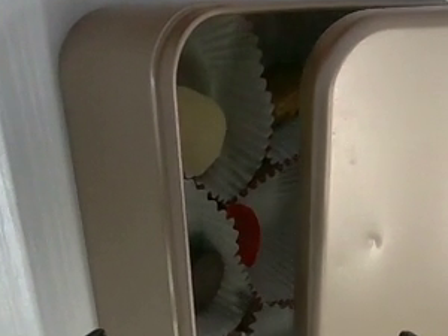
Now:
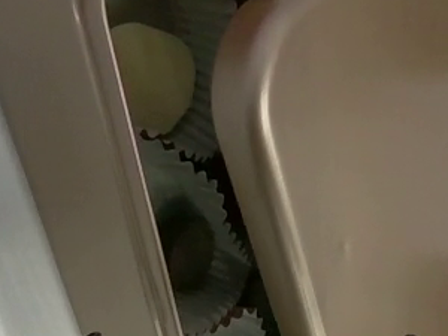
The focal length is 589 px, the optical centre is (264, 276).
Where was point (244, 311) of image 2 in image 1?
[242, 334]
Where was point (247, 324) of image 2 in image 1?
out of view
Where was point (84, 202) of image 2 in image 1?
[128, 222]
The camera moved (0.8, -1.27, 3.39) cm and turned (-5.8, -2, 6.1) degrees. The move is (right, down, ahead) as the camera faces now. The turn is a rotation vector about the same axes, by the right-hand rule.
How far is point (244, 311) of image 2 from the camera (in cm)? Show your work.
Match in image 1: (242, 334)
Lens distortion: small
Corrected for the turn = (242, 334) rotated by (5.8, 2, -6.1) degrees = (266, 275)
Disparity in y = 275 - 311 = -36 px
Pixels from centre = 275 - 276 = -1 px
Depth = (focal length * move down - pixels from centre * move ahead) / disparity = (589 * (-1.27) - (-1) * 3.39) / (-36) = (-748.03 - (-3.39)) / (-36) = -744.64 / (-36) = 20.7 cm
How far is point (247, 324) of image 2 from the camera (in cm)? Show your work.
Match in image 1: out of view, so can't triangulate
Depth ~ 22.0 cm
